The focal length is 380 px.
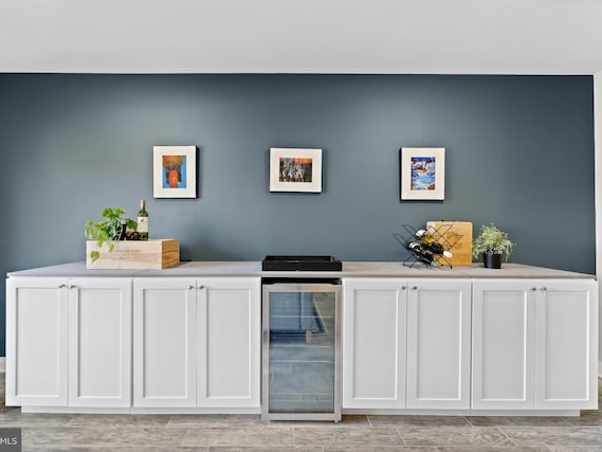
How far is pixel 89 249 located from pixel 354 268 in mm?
1807

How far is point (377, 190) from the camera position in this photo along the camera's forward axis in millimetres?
3060

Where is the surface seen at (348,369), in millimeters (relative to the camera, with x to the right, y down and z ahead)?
(297, 902, 2415)

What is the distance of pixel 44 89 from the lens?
2983mm

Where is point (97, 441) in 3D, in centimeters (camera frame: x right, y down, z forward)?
(-115, 122, 213)

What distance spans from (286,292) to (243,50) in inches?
66.5

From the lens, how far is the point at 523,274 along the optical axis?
2477mm

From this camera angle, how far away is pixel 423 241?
278 cm

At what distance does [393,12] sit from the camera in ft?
7.31

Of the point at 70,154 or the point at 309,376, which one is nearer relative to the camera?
the point at 309,376

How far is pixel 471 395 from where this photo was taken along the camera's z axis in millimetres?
2445

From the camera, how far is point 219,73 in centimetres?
301

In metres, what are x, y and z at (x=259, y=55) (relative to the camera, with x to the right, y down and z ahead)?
(-0.30, -1.22, 2.74)

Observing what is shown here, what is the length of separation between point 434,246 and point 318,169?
3.36 feet

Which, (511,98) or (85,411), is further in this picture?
(511,98)

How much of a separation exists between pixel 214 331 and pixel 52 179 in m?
1.87

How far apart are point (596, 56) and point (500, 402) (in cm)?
252

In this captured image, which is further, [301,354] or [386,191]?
[386,191]

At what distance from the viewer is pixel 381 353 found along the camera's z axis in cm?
243

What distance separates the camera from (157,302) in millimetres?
2376

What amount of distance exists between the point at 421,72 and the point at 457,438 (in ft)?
8.41
